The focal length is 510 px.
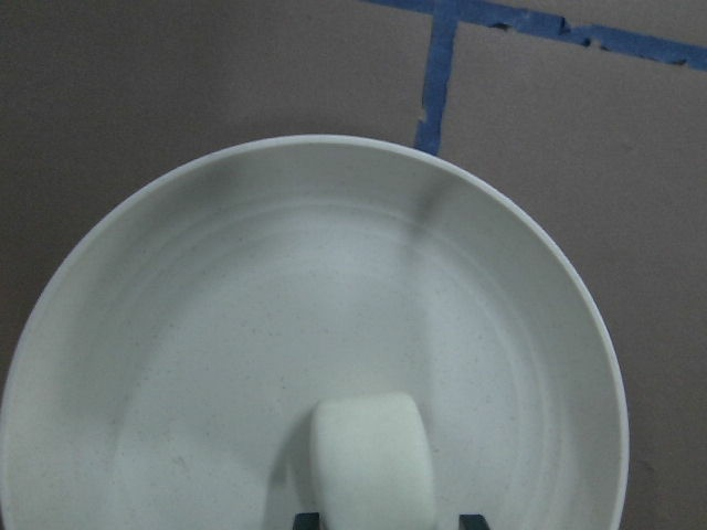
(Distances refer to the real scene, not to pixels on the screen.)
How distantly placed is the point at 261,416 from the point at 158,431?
37 mm

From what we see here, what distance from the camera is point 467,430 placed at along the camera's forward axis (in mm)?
191

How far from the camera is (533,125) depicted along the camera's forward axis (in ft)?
0.66

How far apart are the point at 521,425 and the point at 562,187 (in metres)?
0.09

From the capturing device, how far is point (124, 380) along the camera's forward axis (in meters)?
0.18

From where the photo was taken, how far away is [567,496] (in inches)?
7.08

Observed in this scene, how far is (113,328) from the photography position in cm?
17.7

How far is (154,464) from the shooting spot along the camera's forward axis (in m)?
0.18

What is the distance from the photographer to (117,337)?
178 mm

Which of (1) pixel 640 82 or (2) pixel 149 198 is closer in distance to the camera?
(2) pixel 149 198

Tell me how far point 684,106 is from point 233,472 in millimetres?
225

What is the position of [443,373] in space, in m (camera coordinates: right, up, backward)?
(0.033, -0.039, -0.191)

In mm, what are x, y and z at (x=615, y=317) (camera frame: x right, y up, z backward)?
(103, -19, -202)

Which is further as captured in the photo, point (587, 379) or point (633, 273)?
point (633, 273)

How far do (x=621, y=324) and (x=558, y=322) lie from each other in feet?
0.13

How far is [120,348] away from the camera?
0.589ft

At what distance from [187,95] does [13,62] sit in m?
0.06

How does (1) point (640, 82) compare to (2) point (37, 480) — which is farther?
(1) point (640, 82)

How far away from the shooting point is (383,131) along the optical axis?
198mm

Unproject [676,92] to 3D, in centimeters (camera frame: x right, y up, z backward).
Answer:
(12.9, 7.0, -20.4)
